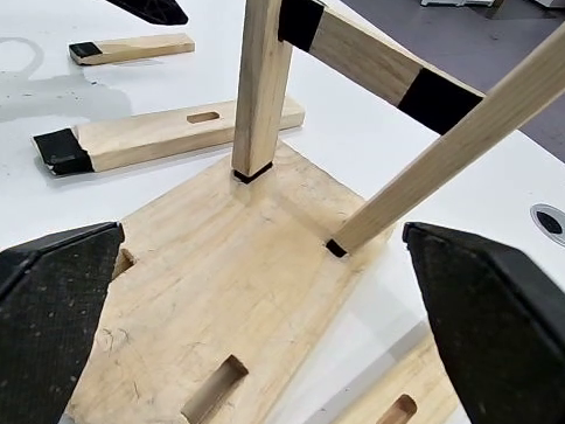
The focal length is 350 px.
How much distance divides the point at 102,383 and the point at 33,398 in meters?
0.114

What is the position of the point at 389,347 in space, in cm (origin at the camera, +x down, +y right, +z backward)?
(9.1, 7.1, -24.1)

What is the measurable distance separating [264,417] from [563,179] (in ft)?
1.512

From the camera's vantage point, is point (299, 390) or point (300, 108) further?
point (300, 108)

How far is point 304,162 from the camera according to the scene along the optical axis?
301mm

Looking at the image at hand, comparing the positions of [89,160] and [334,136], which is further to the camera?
[334,136]

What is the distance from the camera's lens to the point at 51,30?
38.3cm

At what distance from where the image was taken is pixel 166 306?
193 millimetres

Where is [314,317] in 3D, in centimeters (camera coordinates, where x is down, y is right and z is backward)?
(6.3, 1.9, -21.3)

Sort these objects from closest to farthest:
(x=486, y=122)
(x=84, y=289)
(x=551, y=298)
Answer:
(x=551, y=298) < (x=84, y=289) < (x=486, y=122)

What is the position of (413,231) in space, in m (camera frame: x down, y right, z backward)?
(0.005, 0.034, -0.094)

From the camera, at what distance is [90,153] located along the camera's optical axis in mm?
256

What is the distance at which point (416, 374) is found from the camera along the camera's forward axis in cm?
21.9

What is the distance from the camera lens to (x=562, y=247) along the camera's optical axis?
359 mm

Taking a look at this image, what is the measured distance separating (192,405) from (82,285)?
0.395 ft

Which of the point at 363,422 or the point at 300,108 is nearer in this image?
the point at 363,422

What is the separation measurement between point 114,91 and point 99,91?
1.4 centimetres

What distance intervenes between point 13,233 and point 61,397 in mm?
202

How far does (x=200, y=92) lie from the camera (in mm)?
376

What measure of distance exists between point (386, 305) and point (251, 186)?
0.133 meters

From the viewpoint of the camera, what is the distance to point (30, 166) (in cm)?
26.2

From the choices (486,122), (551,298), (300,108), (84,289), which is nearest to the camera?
(551,298)

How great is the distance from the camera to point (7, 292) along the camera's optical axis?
5.9 cm
